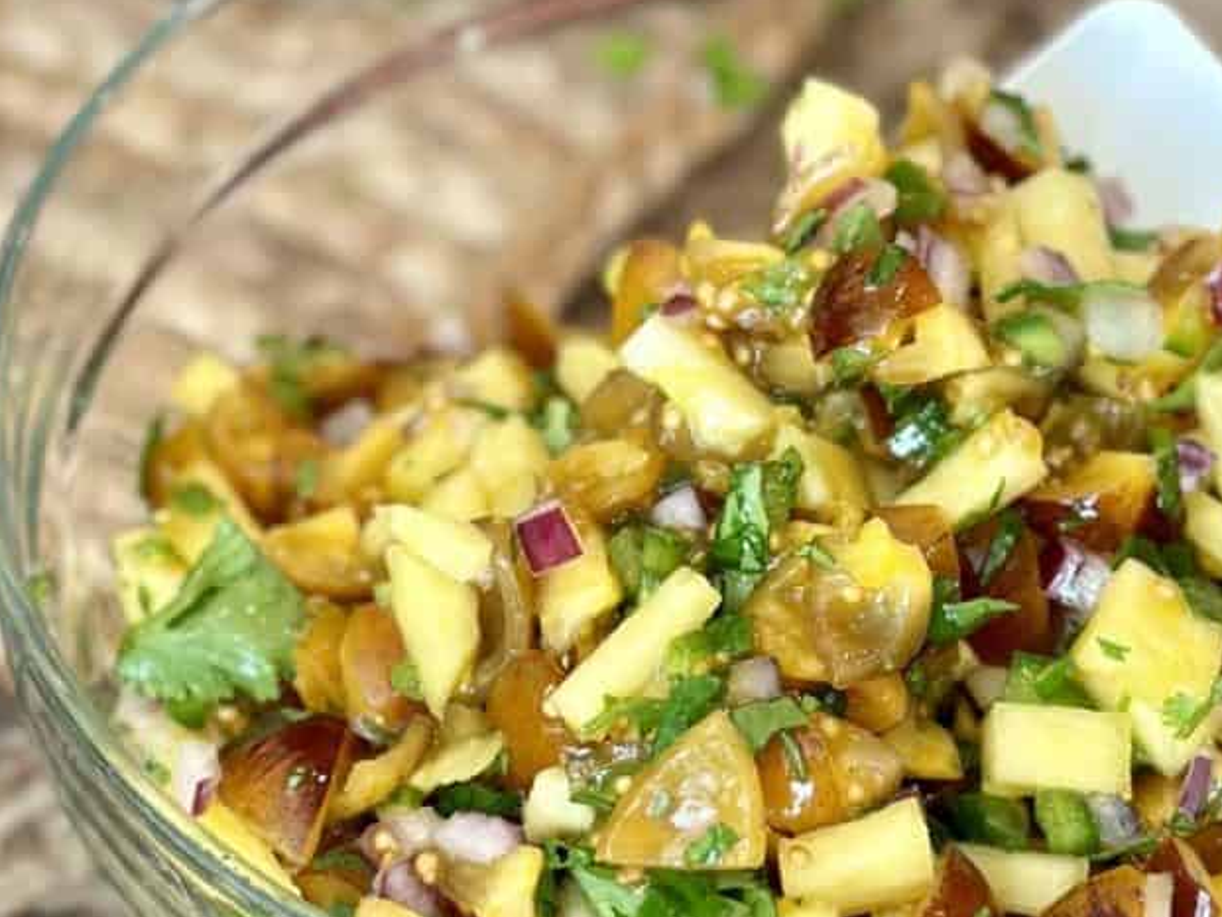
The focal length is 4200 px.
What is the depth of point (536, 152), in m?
0.503
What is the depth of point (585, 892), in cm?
35.9
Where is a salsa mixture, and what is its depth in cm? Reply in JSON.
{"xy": [927, 620], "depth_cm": 36.6}
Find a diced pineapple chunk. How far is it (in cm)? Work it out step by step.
Position in the image: (1152, 664)
Opposite edges: (1126, 563), (1179, 770)
Apparent size = sqrt((1179 - 1126)^2 + (770 - 563)^2) = 214 px
Actual size ≈ 1.9 cm
Distance = focal length * actual size / apparent size = 4200 * 1.9 / 214 = 37.3 cm
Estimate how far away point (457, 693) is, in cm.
37.3
